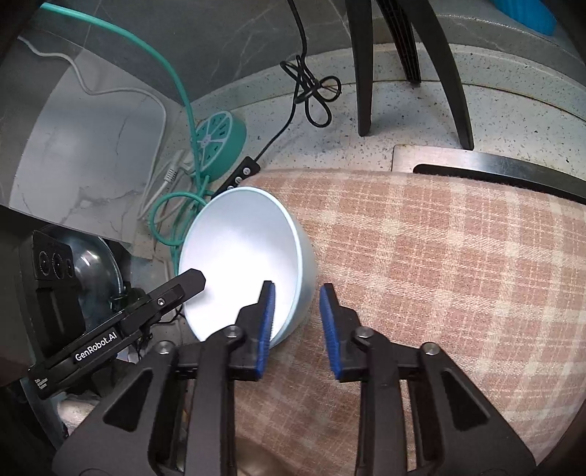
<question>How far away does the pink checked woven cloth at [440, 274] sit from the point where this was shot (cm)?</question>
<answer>About 12.0 centimetres.</answer>
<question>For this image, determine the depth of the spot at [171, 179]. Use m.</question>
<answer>I'd estimate 0.273 metres.</answer>
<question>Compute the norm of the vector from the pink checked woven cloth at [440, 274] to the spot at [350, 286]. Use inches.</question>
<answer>About 2.5 inches, straight-line.</answer>
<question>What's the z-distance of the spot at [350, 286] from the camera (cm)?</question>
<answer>It's roughly 15.0 centimetres from the lens.</answer>
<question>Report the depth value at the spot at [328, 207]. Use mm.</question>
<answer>I'd say 174 millimetres.</answer>
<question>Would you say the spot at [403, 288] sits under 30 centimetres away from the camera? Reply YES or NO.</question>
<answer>YES</answer>
